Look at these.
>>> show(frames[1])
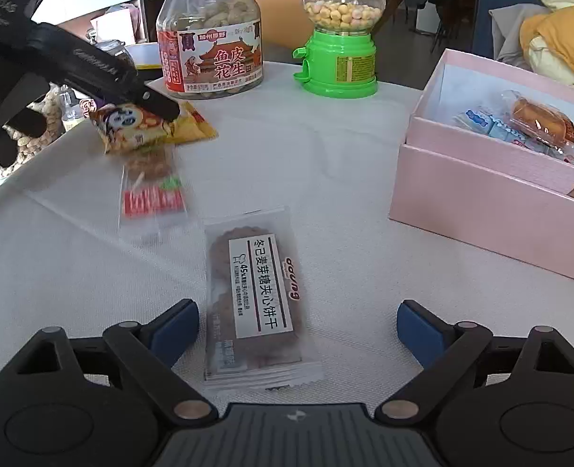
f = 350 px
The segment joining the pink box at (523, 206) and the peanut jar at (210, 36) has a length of 30.7 cm.
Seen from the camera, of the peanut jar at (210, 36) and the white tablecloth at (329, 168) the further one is the peanut jar.
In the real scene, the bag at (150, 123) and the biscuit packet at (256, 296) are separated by 17.5 cm, point to point.
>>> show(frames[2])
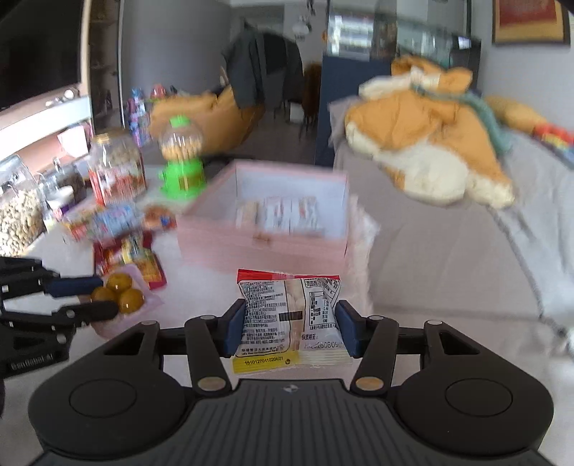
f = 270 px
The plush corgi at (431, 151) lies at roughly 68.7 cm from the camera.
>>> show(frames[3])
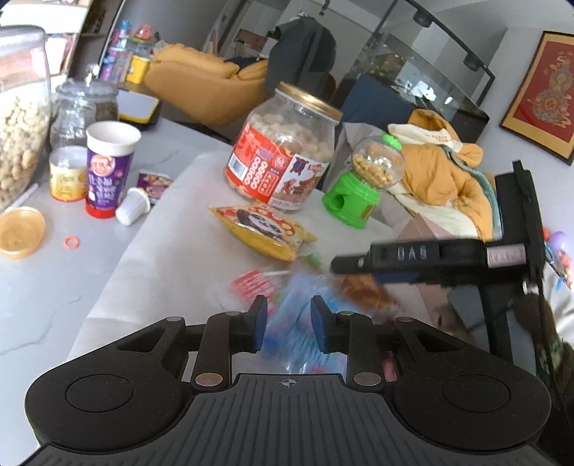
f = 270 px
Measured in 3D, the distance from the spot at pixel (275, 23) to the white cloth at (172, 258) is 529.3 cm.
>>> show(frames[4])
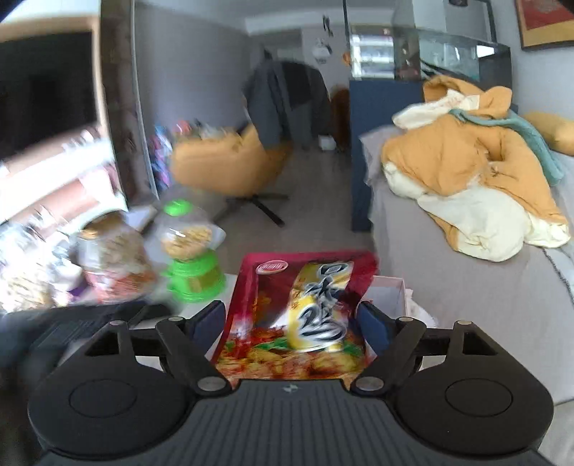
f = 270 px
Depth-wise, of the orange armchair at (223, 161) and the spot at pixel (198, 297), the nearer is the spot at pixel (198, 297).
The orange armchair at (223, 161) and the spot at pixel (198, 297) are 118.2 cm apart.
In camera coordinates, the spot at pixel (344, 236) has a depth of 159.8 cm.
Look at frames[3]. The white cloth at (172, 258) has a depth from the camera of 18.8 cm.
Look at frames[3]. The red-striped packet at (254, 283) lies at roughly 19.8 cm from the camera.
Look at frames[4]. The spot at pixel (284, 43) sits 393.3 cm from the camera.
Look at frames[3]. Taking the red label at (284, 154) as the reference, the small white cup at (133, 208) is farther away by 6.3 cm.
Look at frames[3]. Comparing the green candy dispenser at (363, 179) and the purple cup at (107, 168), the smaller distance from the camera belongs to the purple cup.
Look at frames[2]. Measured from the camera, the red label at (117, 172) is 40.0 cm away.
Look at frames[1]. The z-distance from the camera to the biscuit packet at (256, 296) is 16.6 cm.
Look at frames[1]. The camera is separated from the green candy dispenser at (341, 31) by 30.8 cm.
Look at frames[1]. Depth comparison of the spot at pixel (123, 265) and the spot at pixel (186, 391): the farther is the spot at pixel (123, 265).
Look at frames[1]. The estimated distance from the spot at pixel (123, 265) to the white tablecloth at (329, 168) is 14.9 cm.
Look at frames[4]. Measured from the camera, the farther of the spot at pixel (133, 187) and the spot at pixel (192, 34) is the spot at pixel (192, 34).
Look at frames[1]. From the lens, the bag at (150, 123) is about 25.6 cm away.
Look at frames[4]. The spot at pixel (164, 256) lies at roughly 50.3 cm from the camera.
